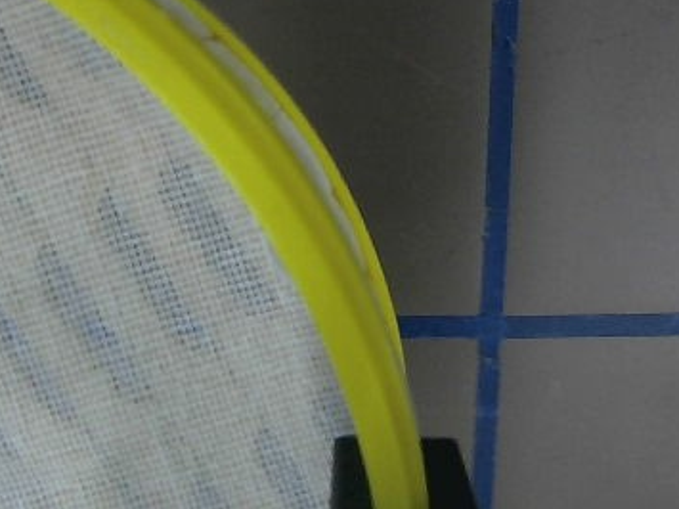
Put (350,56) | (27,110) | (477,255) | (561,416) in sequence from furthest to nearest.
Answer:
(561,416) → (477,255) → (350,56) → (27,110)

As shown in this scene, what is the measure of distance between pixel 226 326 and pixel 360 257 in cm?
3.5

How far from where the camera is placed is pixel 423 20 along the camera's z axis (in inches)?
13.25

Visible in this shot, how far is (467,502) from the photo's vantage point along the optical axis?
0.451 ft

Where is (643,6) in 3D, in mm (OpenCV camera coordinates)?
(119, -97, 343)

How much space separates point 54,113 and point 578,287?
0.274m

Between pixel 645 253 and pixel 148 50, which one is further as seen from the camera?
pixel 645 253

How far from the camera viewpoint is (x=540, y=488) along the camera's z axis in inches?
15.72

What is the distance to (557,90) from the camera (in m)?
0.350

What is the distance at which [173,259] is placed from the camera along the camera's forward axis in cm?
15.4

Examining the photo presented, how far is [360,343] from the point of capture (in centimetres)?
12.2

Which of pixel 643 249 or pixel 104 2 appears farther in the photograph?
pixel 643 249

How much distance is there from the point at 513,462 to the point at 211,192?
0.282 m

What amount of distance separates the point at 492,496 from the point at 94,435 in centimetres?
26.6

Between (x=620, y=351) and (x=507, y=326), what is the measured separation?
0.051m

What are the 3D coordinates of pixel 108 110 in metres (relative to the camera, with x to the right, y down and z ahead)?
(-0.038, -0.024, 0.145)

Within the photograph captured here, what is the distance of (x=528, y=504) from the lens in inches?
15.79

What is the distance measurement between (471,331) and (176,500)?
0.224 meters

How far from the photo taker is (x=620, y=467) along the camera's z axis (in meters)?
0.400

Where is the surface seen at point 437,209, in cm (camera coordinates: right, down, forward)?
(3.9, -1.8, 35.9)

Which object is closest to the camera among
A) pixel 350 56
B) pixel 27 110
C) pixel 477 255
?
pixel 27 110

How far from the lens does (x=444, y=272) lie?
0.367 metres

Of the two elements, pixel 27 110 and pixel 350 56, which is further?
pixel 350 56
